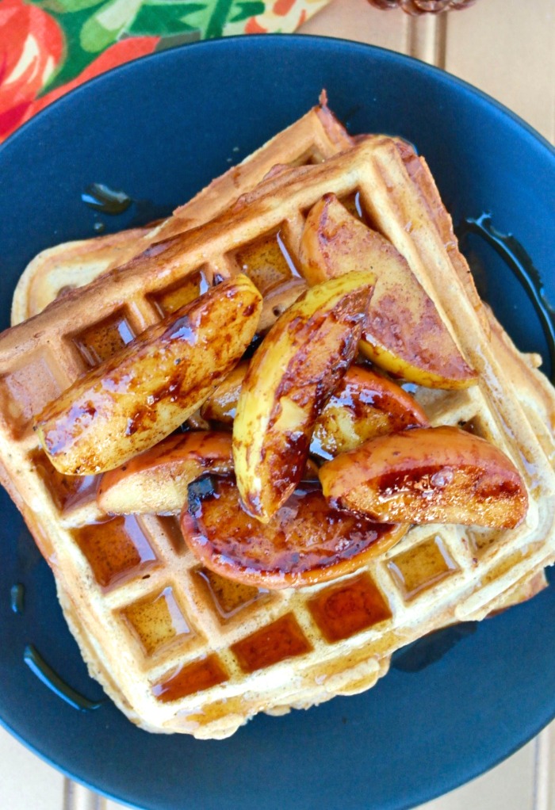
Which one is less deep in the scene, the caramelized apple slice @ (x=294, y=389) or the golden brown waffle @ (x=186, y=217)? Pretty sure it's the caramelized apple slice.
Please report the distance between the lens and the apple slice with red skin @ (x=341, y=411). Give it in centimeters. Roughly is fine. The depth is 28 centimeters.
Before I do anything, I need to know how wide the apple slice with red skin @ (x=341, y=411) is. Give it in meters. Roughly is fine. Approximately 0.02 meters.
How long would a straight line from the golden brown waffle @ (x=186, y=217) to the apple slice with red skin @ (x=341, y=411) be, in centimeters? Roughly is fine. About 9 centimeters apart.
